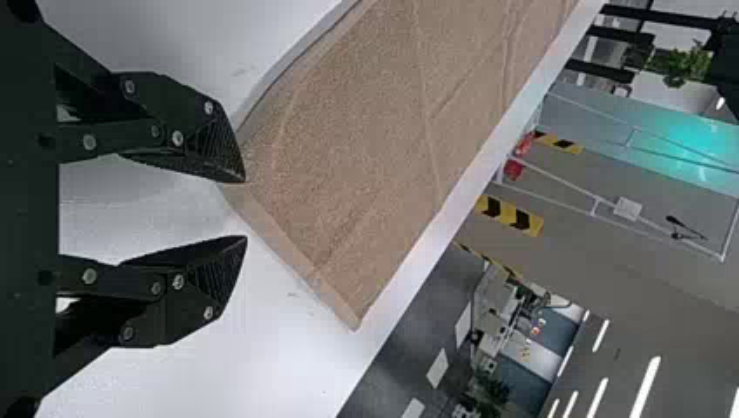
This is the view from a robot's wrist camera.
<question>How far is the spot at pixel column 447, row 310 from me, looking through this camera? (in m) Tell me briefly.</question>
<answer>Looks like 5.31 m.</answer>
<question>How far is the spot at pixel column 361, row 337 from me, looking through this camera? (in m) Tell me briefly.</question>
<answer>Looks like 0.52 m.</answer>
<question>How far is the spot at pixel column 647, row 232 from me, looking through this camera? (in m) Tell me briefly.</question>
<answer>Looks like 2.05 m.</answer>
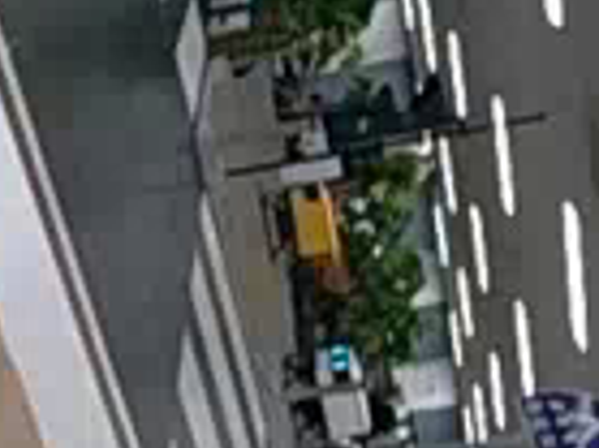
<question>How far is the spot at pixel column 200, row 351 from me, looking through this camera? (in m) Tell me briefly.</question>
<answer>Looks like 5.54 m.</answer>
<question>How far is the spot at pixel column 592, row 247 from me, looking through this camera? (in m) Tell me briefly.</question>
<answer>Looks like 6.92 m.</answer>
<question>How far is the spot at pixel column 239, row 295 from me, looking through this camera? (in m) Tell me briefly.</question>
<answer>Looks like 7.37 m.</answer>
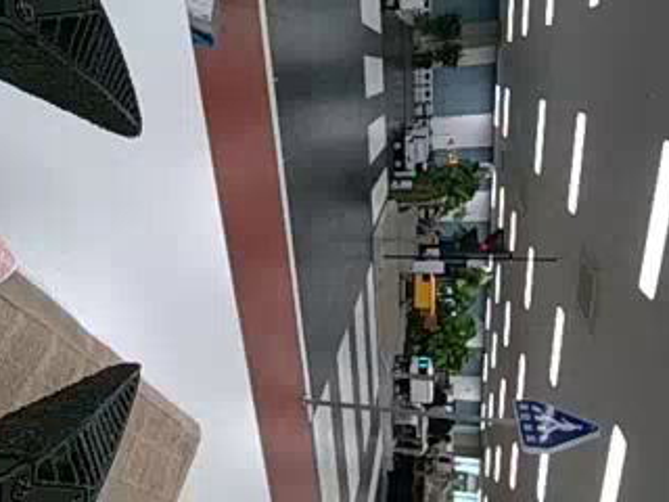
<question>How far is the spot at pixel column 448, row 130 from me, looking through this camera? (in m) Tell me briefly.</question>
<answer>Looks like 13.83 m.</answer>
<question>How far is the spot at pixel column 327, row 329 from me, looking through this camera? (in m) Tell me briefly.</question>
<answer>Looks like 4.26 m.</answer>
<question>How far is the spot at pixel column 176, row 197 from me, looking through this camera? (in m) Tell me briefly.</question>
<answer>Looks like 0.40 m.</answer>
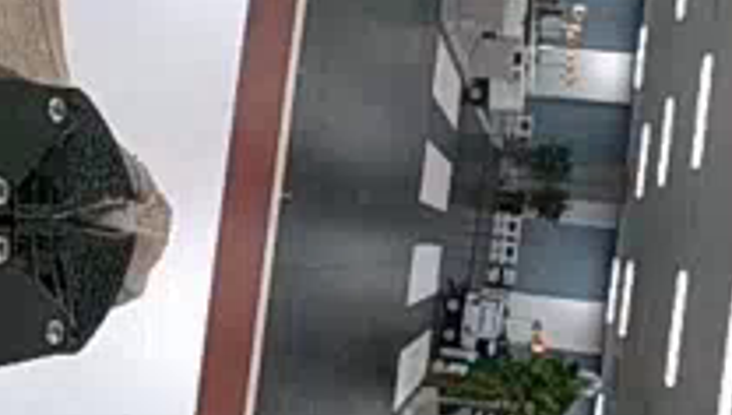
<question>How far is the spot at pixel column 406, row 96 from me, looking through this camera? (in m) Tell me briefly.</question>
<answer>Looks like 5.58 m.</answer>
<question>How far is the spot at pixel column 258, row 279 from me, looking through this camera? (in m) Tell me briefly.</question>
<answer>Looks like 3.13 m.</answer>
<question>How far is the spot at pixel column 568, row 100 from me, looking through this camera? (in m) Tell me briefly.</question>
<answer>Looks like 13.92 m.</answer>
